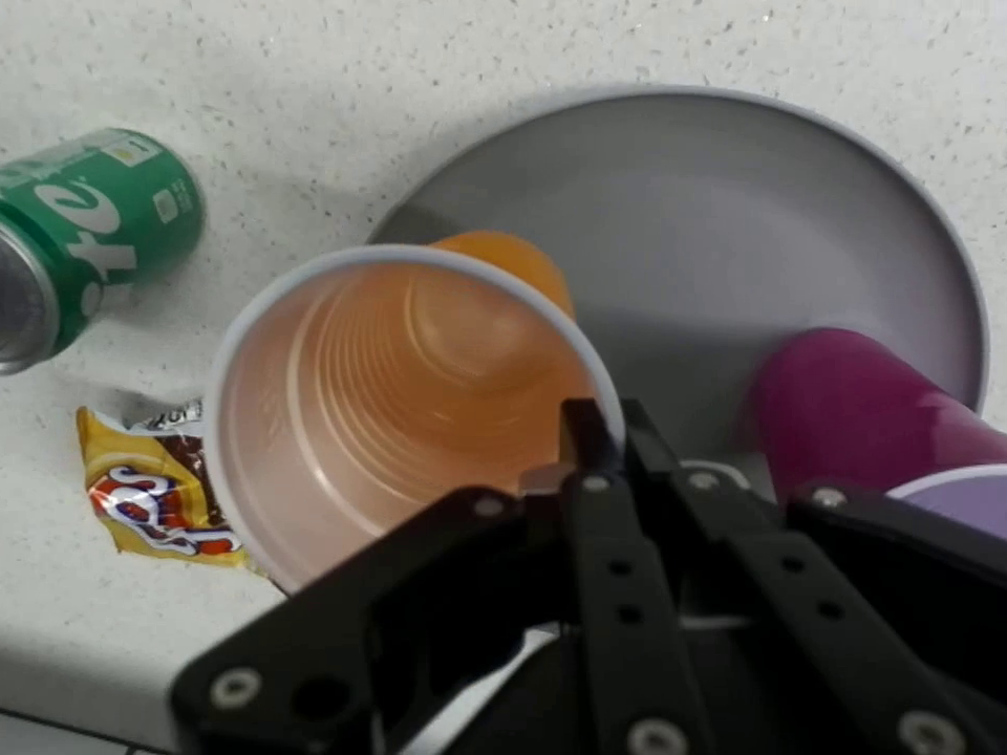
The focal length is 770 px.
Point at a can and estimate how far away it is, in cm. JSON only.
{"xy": [23, 247], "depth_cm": 21.1}
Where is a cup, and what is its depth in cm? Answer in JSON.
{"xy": [405, 354], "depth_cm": 22.3}
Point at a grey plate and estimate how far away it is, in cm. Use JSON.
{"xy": [736, 229], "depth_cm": 28.9}
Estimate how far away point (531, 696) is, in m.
0.085
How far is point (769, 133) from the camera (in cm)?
26.6
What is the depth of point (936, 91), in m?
0.262
